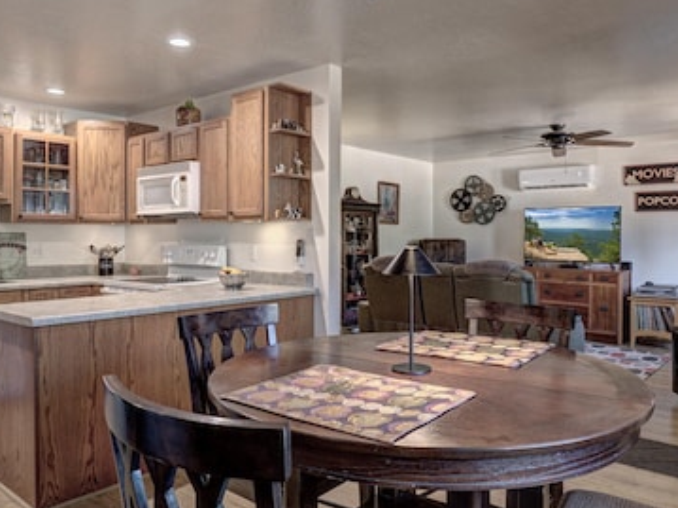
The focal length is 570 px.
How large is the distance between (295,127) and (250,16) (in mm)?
979

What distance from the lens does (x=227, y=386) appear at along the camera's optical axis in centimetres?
163

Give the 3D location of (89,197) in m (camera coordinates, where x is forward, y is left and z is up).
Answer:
(4.92, 2.18, 0.50)

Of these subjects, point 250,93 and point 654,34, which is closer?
point 654,34

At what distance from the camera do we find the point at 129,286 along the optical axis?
169 inches

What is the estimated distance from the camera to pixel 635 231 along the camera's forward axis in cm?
692

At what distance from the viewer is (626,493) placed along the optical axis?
2.79 meters

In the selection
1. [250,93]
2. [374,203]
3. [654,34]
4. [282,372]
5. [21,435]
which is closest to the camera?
[282,372]

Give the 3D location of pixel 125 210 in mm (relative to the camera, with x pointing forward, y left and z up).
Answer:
(4949, 1876, 388)

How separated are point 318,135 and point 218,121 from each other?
30.0 inches

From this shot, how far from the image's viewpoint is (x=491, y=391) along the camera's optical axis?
1559mm

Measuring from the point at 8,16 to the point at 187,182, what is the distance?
160 cm

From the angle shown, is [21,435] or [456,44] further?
[456,44]

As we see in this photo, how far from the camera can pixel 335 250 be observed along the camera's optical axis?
3.83 meters

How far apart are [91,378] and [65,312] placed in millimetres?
351

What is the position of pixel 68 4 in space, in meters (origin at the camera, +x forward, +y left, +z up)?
(2.74, 1.33, 1.23)

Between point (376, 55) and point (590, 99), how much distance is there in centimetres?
224

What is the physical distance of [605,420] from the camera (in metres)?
1.30

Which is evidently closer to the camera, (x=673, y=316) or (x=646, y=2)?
(x=646, y=2)

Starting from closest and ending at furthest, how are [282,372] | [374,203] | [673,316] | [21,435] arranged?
[282,372], [21,435], [673,316], [374,203]

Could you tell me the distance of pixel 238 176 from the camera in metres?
3.86

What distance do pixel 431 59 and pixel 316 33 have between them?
0.90 m

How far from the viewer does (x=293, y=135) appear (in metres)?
3.80
